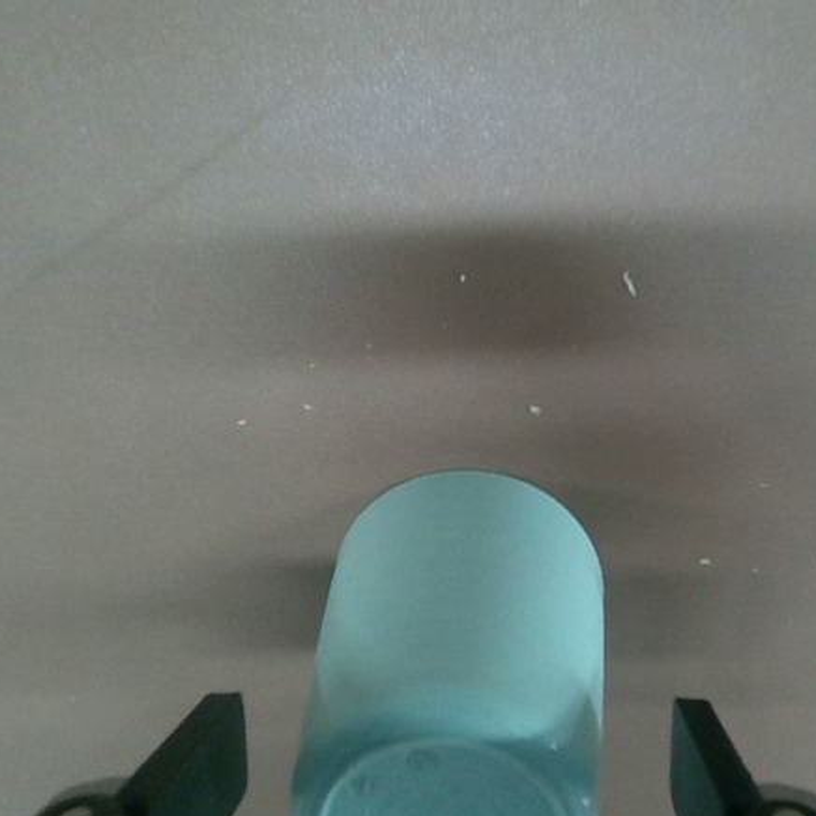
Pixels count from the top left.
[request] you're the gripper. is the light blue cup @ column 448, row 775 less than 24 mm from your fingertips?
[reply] nope
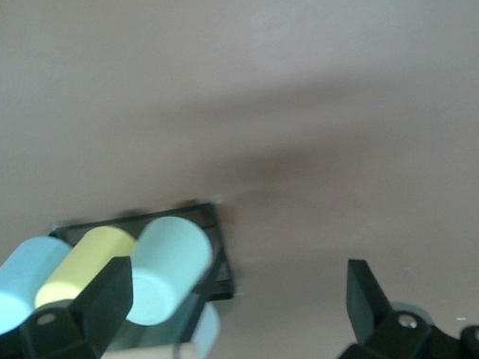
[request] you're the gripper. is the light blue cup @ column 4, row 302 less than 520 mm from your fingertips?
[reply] yep
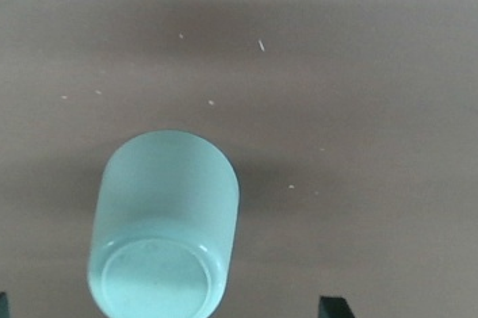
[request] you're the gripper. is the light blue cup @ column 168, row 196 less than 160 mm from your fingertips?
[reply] yep
